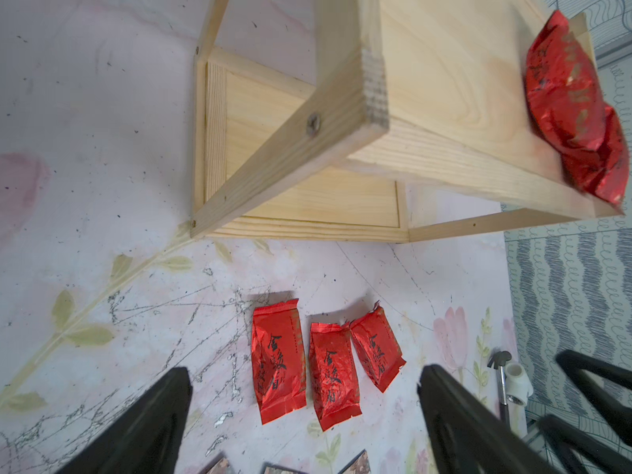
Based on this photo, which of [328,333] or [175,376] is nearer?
[175,376]

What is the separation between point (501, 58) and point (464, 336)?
451 mm

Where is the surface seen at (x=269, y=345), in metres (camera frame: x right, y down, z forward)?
(-0.046, 0.099, 0.262)

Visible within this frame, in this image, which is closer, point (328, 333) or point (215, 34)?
point (215, 34)

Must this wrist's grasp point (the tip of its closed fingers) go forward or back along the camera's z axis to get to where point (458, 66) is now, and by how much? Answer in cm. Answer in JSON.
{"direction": "forward", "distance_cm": 4.3}

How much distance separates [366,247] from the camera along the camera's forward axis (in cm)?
38.4

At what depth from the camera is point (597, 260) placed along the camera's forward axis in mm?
580

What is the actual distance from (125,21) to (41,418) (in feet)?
1.028

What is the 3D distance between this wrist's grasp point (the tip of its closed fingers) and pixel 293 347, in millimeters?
192

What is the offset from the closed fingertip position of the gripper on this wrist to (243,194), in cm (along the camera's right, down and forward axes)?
(-3.3, -6.9, 3.6)

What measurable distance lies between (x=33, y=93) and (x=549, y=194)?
1.262 ft

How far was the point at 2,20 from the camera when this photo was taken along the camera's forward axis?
18.8 centimetres

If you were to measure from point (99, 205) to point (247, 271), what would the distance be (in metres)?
0.138

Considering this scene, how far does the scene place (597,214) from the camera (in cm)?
24.6

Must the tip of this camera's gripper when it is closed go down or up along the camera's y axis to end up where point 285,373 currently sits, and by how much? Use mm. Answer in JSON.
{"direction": "down", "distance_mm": 78}

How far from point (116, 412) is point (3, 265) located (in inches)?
5.11

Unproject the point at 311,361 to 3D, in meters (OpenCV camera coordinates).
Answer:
(-0.007, 0.131, 0.302)

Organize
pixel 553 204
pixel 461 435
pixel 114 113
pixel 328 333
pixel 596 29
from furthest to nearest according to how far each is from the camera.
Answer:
pixel 596 29 → pixel 328 333 → pixel 114 113 → pixel 553 204 → pixel 461 435

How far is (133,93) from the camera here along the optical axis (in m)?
0.234

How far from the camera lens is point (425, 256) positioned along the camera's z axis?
46.2cm

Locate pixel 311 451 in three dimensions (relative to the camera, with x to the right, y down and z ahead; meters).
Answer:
(-0.006, 0.222, 0.299)

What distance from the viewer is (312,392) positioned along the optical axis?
30.5cm

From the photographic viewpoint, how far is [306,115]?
85 mm

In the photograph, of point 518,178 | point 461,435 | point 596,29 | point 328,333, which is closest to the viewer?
point 461,435

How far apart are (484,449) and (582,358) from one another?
0.219 metres

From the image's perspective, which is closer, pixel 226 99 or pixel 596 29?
pixel 226 99

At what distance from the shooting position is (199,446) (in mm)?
236
